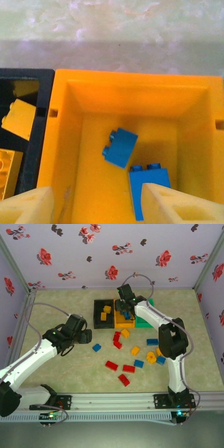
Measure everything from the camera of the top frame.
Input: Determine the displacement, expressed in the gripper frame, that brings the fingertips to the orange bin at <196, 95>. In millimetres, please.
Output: 73 millimeters to the right, then 25 millimeters up, then 69 millimeters forward.
